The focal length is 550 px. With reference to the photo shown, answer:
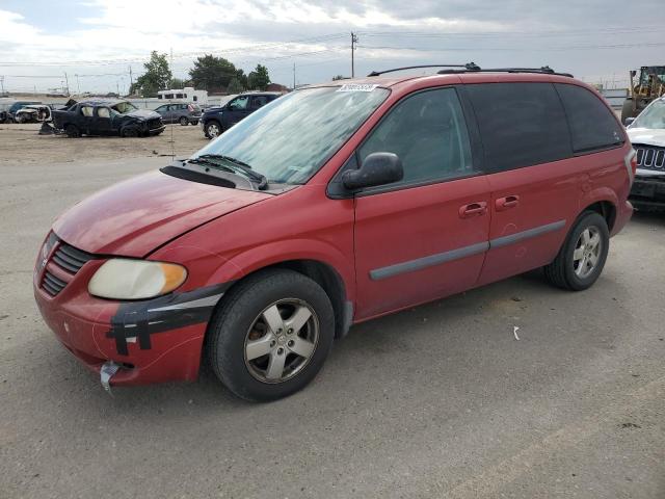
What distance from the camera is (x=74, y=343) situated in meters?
2.71

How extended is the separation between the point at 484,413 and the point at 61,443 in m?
2.14

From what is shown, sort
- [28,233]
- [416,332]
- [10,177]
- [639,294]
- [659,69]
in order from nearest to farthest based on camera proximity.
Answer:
[416,332], [639,294], [28,233], [10,177], [659,69]

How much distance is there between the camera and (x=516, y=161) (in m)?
3.92

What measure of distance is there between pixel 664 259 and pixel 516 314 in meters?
2.56

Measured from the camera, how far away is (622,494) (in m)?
2.37

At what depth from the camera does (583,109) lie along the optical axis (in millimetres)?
4527

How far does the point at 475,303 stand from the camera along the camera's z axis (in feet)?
14.8

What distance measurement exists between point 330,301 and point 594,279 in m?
2.87

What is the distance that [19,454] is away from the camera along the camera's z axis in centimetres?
259

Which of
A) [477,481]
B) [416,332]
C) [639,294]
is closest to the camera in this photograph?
[477,481]

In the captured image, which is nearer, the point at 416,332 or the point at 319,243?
the point at 319,243

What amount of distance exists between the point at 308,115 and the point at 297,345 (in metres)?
1.56

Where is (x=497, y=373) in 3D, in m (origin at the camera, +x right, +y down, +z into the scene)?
(1.00, 0.76, 3.37)

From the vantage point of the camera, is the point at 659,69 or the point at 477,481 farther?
the point at 659,69

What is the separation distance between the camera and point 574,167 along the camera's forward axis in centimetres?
429

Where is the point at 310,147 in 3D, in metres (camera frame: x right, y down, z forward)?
(-0.14, -0.62, 3.34)

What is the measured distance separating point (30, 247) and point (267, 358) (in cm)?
415

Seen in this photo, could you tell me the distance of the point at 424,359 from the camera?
3555mm

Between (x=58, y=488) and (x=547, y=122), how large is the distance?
390cm

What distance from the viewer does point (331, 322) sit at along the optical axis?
124 inches

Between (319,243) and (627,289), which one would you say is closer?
(319,243)

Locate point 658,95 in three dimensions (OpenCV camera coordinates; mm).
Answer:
(12889, -6105, 21875)
